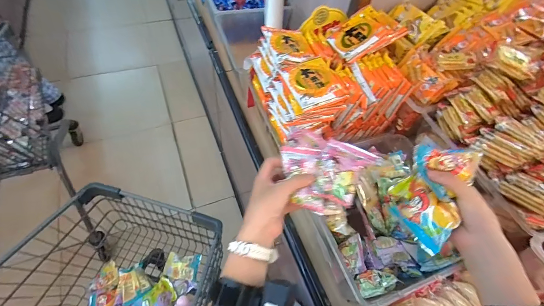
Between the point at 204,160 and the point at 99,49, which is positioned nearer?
the point at 204,160

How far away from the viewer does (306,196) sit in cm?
36.7

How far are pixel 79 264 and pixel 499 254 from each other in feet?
3.005

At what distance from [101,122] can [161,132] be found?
335 millimetres

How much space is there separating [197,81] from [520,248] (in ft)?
6.069

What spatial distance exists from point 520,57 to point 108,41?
8.186 feet

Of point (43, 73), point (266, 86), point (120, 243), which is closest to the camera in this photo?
point (266, 86)

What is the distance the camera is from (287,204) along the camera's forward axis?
1.222 ft

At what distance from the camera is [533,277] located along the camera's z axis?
473mm

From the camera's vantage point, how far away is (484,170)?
0.503 m

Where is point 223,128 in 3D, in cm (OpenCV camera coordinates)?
(-23.6, -11.8, 131.5)

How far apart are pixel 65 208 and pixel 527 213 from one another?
930mm

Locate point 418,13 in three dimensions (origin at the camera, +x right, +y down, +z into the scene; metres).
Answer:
(0.355, -0.338, 0.660)

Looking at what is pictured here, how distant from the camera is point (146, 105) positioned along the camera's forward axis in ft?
5.851

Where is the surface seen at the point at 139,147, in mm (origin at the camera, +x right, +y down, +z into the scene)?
(-818, -33, 1676)

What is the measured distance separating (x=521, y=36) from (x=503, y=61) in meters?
0.190

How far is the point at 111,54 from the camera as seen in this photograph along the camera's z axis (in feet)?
6.744

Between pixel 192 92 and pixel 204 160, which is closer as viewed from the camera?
pixel 204 160

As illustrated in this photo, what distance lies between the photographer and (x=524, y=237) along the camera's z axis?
48.7 cm

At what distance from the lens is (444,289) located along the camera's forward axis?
468 mm

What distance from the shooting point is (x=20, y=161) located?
3.015ft

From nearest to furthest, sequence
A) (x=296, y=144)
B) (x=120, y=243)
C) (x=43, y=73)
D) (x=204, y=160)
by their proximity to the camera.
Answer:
(x=296, y=144)
(x=120, y=243)
(x=204, y=160)
(x=43, y=73)

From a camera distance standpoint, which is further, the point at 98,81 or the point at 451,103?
the point at 98,81
